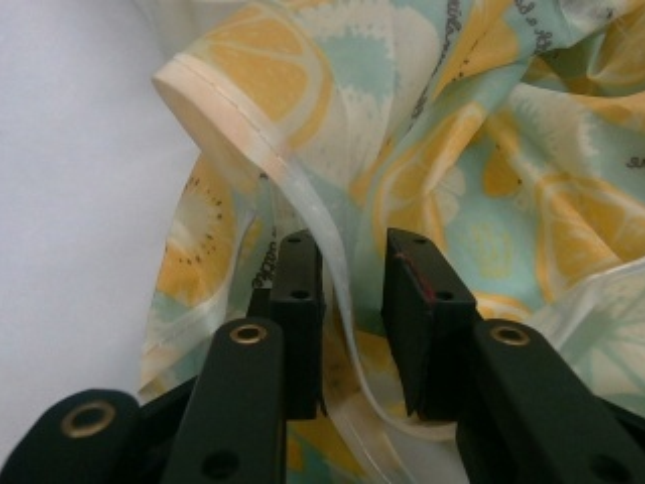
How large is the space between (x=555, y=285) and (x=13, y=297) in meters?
0.135

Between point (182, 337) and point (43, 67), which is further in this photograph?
point (43, 67)

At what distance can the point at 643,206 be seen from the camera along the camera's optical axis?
0.338 ft

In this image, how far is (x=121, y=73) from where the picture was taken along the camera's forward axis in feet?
0.523

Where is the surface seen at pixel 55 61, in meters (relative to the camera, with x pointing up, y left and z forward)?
(0.069, 0.103, 0.163)

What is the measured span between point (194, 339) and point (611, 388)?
0.282 feet

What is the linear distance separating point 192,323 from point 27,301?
0.178 ft

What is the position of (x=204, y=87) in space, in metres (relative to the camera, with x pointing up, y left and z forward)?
(0.022, 0.017, 0.062)

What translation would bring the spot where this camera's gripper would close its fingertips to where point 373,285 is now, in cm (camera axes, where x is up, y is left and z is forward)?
(-0.3, -0.5, -1.3)

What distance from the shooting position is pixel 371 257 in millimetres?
100

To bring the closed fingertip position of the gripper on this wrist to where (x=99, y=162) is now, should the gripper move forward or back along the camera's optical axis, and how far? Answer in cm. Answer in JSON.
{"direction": "forward", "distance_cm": 2.4}

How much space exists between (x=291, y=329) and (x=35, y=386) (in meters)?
0.072

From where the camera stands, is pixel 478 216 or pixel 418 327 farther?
pixel 478 216

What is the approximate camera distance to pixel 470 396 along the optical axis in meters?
0.070

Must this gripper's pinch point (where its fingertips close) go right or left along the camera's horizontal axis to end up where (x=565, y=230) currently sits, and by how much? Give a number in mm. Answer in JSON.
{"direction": "right", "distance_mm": 48}

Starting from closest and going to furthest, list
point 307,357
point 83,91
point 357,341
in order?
point 307,357
point 357,341
point 83,91

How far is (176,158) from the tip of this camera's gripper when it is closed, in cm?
6.8

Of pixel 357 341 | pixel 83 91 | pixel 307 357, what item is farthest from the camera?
pixel 83 91

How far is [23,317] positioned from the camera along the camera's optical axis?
0.109m

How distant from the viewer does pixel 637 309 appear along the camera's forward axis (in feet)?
0.316

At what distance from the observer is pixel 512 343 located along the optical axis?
0.066 meters

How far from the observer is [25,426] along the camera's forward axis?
3.73 inches

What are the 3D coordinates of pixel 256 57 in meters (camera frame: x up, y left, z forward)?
(0.029, 0.010, 0.069)

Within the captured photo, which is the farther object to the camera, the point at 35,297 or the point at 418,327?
the point at 35,297

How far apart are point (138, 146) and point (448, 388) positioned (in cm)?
11.9

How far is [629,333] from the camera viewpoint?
0.095m

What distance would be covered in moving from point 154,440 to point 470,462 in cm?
4.9
